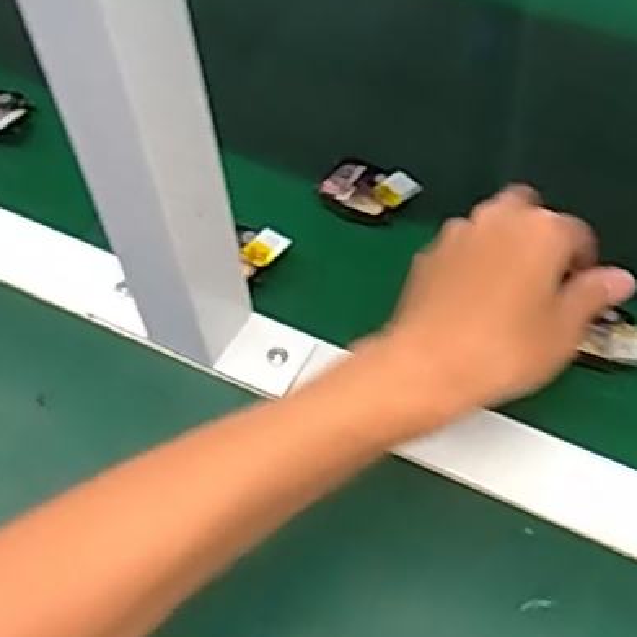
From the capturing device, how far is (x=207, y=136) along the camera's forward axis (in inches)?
15.85

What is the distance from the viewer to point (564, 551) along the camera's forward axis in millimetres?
411

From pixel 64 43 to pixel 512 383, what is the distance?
218 mm

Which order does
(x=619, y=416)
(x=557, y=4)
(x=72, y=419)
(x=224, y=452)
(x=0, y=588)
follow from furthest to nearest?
1. (x=557, y=4)
2. (x=72, y=419)
3. (x=619, y=416)
4. (x=224, y=452)
5. (x=0, y=588)

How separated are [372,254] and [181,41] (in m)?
0.206

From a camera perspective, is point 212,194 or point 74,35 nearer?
point 74,35

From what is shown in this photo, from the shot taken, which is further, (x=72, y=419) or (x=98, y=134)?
(x=72, y=419)

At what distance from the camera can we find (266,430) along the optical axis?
1.187 ft

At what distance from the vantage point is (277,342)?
19.32 inches

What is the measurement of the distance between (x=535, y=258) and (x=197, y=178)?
0.149 m

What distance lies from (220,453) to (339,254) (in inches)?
7.95

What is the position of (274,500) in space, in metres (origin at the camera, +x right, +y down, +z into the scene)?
(-0.015, 0.066, 0.350)

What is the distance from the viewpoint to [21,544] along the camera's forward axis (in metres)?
0.325

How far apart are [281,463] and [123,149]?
0.133 m

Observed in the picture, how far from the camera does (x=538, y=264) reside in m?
0.415

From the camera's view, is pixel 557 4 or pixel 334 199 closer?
pixel 334 199

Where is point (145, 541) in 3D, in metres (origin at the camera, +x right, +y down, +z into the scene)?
(-0.057, 0.074, 0.329)

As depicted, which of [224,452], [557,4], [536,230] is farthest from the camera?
[557,4]

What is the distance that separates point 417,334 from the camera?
15.61 inches

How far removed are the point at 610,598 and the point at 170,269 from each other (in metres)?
0.238

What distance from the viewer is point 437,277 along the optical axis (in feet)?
1.388

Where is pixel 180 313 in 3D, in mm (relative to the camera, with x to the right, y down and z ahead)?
(-65, -3, 464)

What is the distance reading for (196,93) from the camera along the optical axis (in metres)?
0.382
